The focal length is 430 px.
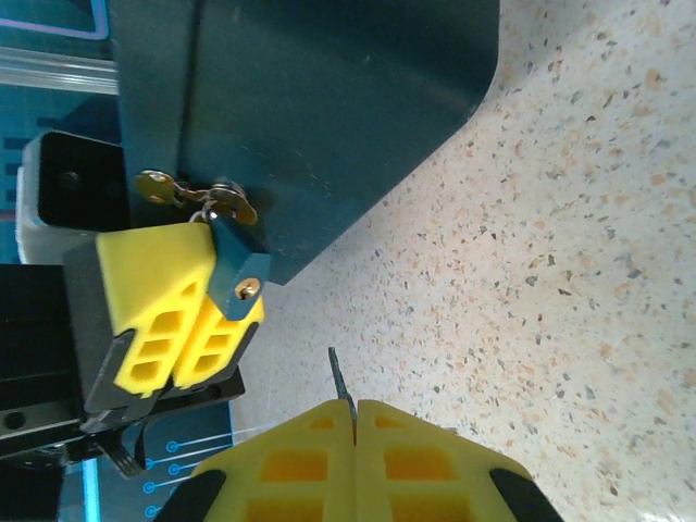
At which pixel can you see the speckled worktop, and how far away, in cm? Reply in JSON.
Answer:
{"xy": [566, 239], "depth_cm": 12.2}

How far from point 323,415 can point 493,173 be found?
0.103 metres

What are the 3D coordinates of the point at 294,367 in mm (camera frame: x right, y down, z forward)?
(-47, 85, 358)

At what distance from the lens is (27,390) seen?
0.495 ft

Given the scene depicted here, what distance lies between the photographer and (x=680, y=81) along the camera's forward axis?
0.309ft

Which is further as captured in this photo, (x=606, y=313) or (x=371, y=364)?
(x=371, y=364)

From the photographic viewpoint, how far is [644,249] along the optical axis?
0.337 ft

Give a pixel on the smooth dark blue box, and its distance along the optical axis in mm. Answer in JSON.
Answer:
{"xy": [326, 99], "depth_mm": 93}

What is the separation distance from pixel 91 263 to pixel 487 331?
0.137 metres

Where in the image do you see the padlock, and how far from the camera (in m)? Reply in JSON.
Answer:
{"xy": [241, 260], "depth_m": 0.123}

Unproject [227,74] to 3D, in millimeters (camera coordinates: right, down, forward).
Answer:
(-25, -39, 87)

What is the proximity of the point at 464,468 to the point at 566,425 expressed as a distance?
0.258ft

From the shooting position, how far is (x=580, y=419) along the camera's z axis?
0.397 ft

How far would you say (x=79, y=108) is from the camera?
72.2 centimetres

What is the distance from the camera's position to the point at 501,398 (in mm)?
148

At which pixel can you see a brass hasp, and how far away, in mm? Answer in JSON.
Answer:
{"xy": [195, 195], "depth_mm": 136}

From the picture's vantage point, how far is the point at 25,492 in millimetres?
225

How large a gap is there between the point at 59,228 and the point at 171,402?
88 mm

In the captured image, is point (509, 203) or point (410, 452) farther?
point (509, 203)

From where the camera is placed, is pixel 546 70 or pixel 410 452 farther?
pixel 546 70

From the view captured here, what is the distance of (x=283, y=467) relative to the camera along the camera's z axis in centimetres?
7.2

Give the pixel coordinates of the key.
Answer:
(339, 380)
